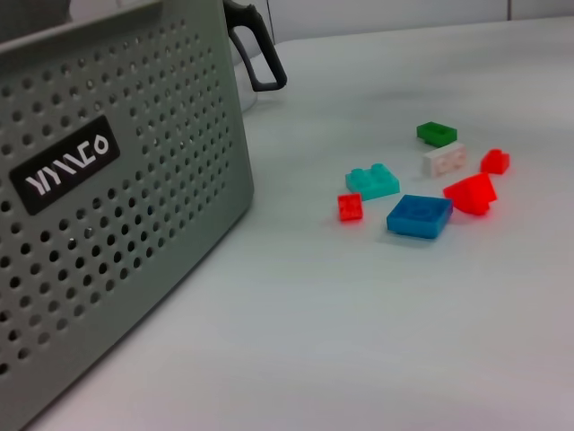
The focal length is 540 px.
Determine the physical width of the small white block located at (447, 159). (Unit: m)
0.019
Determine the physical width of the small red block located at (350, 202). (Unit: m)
0.015
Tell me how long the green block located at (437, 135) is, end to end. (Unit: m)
0.032
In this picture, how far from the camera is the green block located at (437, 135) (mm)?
440
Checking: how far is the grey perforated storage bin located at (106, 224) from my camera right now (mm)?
269
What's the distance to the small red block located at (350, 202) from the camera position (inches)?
14.4
